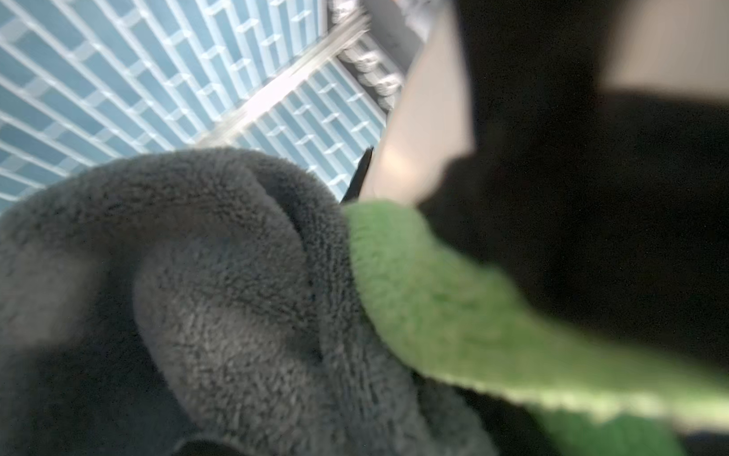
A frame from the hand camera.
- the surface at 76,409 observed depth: 5.5 centimetres
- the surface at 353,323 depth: 6.4 centimetres
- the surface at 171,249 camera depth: 6.1 centimetres
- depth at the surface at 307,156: 75.4 centimetres
